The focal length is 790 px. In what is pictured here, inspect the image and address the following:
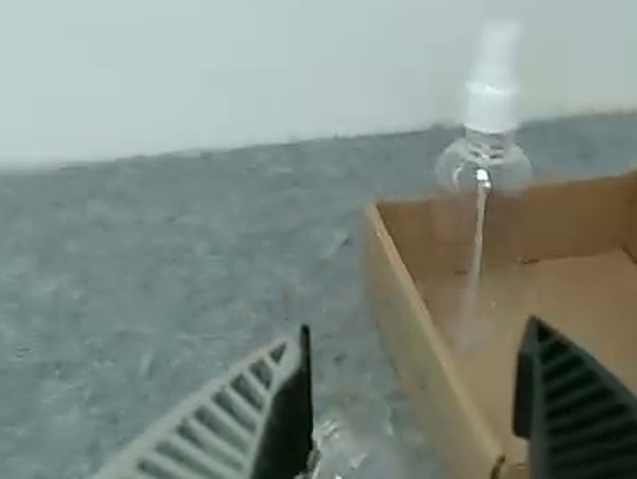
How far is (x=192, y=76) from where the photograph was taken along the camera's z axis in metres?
0.493

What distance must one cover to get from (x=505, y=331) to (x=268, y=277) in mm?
124

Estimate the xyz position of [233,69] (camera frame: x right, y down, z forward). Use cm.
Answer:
(-5.3, -10.5, 49.5)

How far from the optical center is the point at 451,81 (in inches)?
20.96

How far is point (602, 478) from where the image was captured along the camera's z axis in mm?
90

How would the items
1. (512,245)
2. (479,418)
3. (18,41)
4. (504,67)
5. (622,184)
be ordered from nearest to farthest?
1. (479,418)
2. (504,67)
3. (512,245)
4. (622,184)
5. (18,41)

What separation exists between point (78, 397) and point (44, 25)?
223 millimetres

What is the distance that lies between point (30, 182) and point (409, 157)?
0.230 metres

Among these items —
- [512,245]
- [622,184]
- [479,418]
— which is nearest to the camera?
[479,418]

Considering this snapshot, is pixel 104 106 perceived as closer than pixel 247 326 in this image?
No

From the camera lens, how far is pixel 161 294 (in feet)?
1.313

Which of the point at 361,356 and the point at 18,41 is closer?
the point at 361,356

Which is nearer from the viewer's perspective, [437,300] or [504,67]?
[504,67]

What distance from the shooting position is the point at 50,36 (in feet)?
1.517

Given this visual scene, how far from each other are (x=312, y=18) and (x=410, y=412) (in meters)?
0.261

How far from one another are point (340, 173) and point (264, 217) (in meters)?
0.068

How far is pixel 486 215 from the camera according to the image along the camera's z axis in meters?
0.341

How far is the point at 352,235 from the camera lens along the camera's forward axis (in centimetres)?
44.5

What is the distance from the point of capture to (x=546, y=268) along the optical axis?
41.6 cm

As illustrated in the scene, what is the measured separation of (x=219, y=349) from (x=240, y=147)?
0.192m

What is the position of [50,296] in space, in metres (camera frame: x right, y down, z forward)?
(-0.128, 0.027, 0.398)

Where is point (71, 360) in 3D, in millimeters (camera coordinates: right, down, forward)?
(-108, 53, 364)

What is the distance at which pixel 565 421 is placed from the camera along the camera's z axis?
102mm
